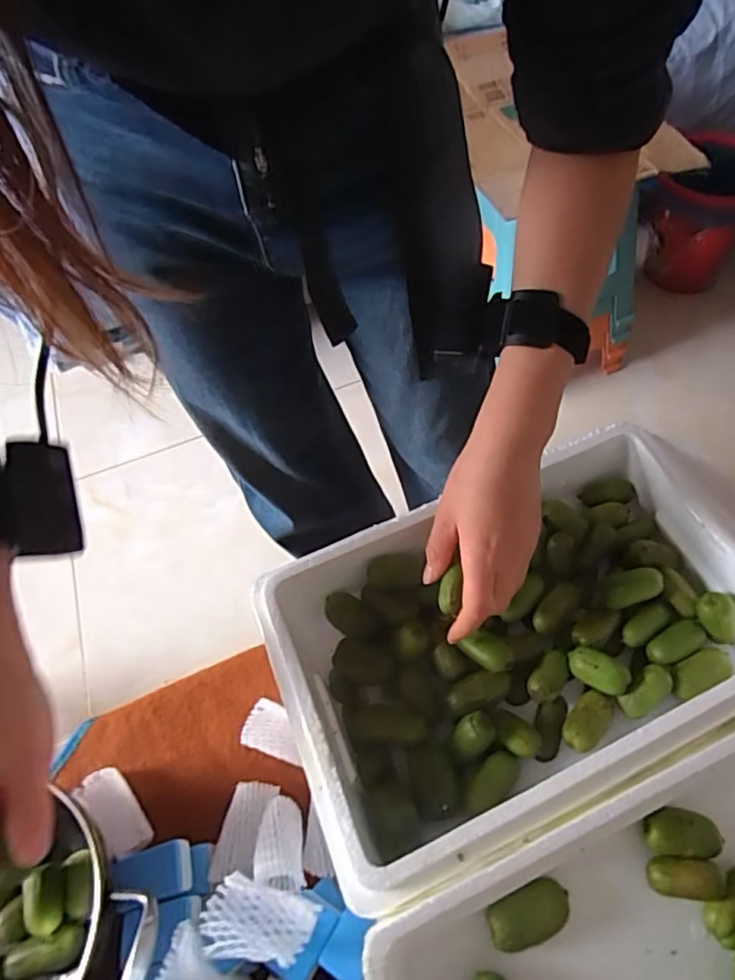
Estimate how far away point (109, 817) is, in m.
0.44
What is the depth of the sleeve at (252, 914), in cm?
35.4
